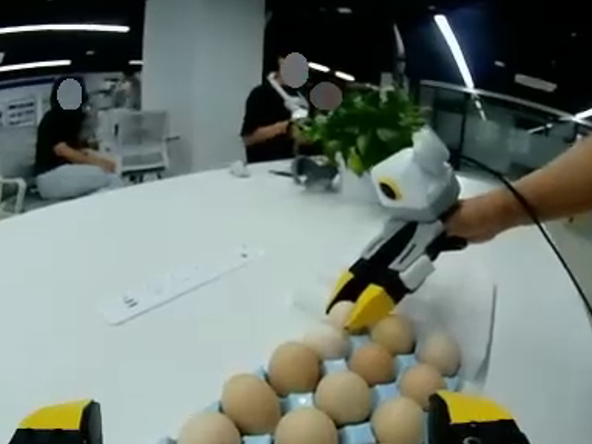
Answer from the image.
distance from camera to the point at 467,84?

156.8in

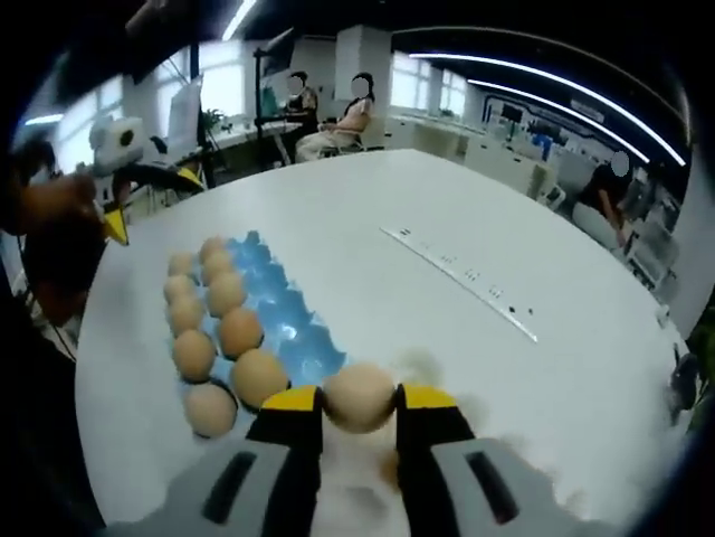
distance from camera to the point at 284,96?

114.4in

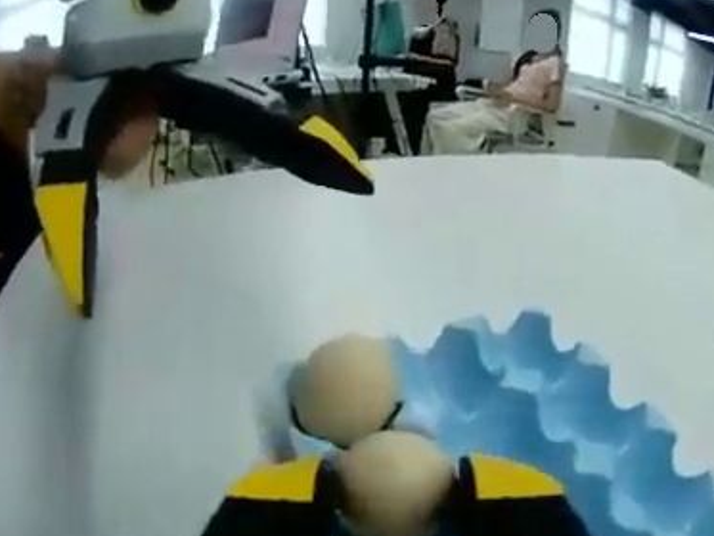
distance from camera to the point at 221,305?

10.2in

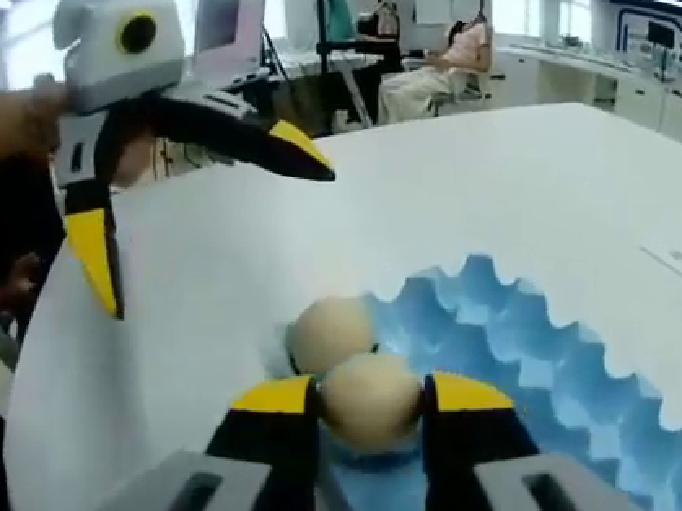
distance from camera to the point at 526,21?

156.0in

